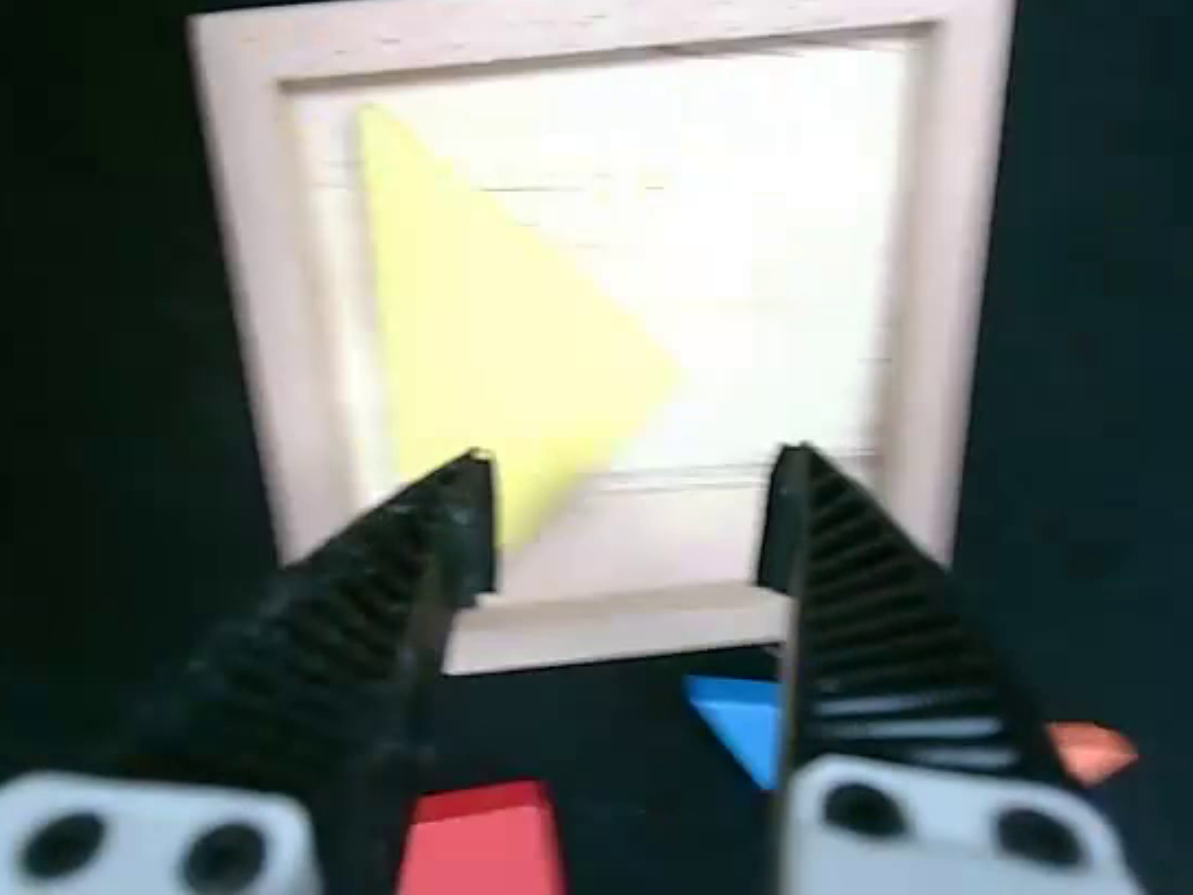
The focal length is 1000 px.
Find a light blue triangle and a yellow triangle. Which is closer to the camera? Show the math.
Light blue triangle: at (739, 709), depth ≈ 20.4 cm
Yellow triangle: at (515, 357), depth ≈ 17.8 cm
Depths: 17.8 < 20.4
Answer: yellow triangle
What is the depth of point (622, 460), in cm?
18.9
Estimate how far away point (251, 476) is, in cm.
18.1
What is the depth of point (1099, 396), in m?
0.197
